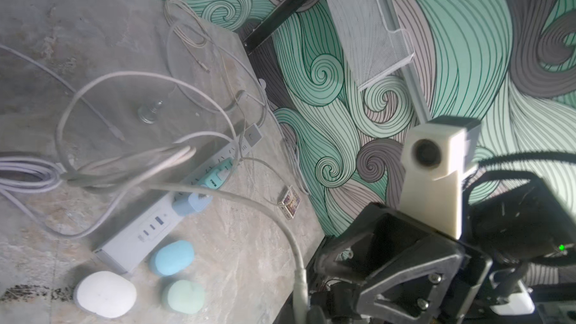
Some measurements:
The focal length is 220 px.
range to the white case at (105, 293): 24.9cm
side offset the white case at (105, 293): 22.3cm left
